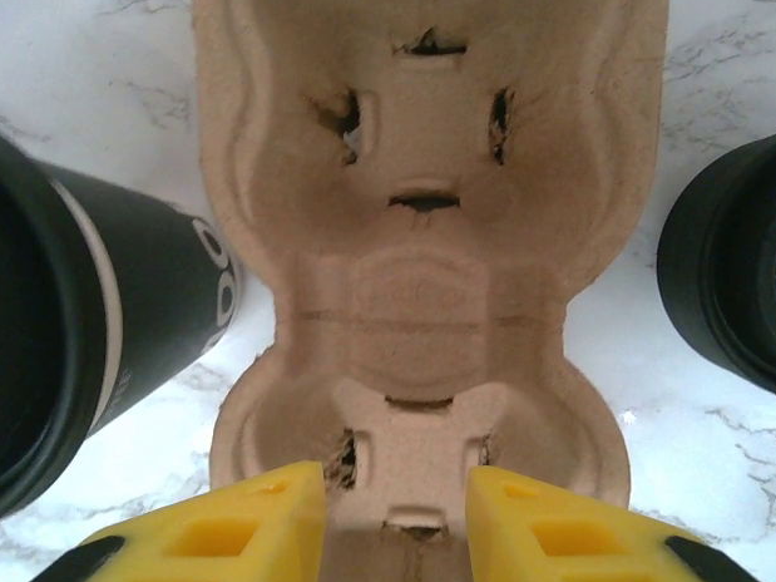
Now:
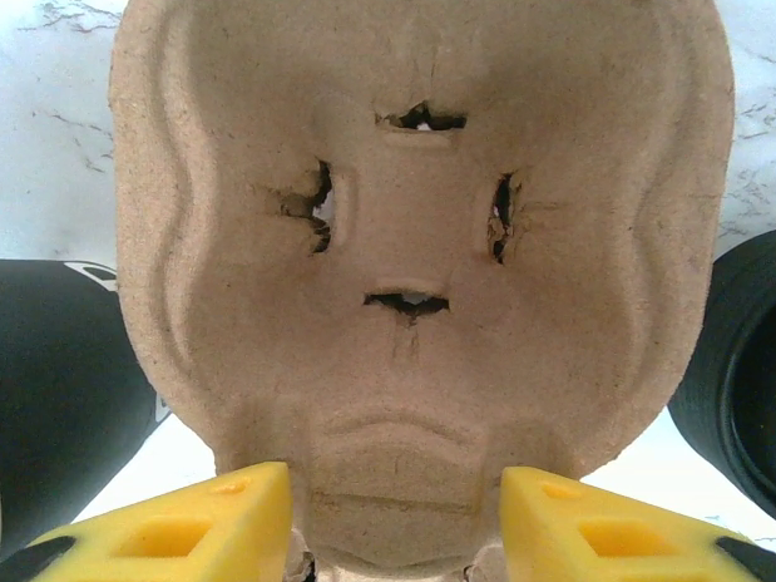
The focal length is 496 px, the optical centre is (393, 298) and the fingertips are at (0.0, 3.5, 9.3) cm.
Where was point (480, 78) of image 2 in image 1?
[475, 3]
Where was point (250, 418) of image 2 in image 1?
[299, 271]
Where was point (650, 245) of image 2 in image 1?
[608, 102]
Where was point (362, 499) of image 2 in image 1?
[390, 323]
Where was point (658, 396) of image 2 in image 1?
[624, 226]
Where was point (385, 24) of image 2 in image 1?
out of view
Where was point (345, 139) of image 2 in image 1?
[368, 68]
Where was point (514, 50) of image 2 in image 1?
out of view
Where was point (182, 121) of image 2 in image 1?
[245, 34]
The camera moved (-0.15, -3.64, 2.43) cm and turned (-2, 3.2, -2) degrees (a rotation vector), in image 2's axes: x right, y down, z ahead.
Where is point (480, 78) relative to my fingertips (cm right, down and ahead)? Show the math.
In image 1: (475, 3)
Lens distortion: small
Corrected for the turn = (475, 3) rotated by (2, -3.2, 2) degrees = (459, -16)
Parallax in y = -16 - 78 = -94 px
Pixels from centre = -16 - 298 = -314 px
Depth = (focal length * move down - pixels from centre * move ahead) / parallax = (496 * (-3.64) - (-314) * 2.43) / (-94) = (-1805.44 - (-763.02)) / (-94) = -1042.42 / (-94) = 11.1 cm
Right of the camera = (x - centre x) * depth / focal length = (480 - 393) * 11.1 / 496 = 1.9 cm
Down from the camera = (y - centre y) * depth / focal length = (78 - 298) * 11.1 / 496 = -4.9 cm
From the fingertips = (right, down, depth) - fingertips = (1.9, -4.9, 11.1) - (0.0, 3.5, 9.3) = (1.9, -8.4, 1.8) cm
Would closing now pinch that exact spot? no
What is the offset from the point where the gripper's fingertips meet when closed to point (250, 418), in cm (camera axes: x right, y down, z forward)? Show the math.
In image 1: (299, 271)
Lens distortion: small
Corrected for the turn = (299, 271) rotated by (2, -3.2, 2) degrees = (271, 249)
Parallax in y = 249 - 418 = -169 px
Pixels from centre = 249 - 298 = -49 px
Depth = (focal length * move down - pixels from centre * move ahead) / parallax = (496 * (-3.64) - (-49) * 2.43) / (-169) = (-1805.44 - (-119.07)) / (-169) = -1686.37 / (-169) = 10.0 cm
Right of the camera = (x - centre x) * depth / focal length = (250 - 393) * 10.0 / 496 = -2.9 cm
Down from the camera = (y - centre y) * depth / focal length = (418 - 298) * 10.0 / 496 = 2.4 cm
From the fingertips = (right, down, depth) - fingertips = (-2.9, 2.4, 10.0) - (0.0, 3.5, 9.3) = (-2.9, -1.1, 0.7) cm
Would closing now pinch that exact spot? maybe
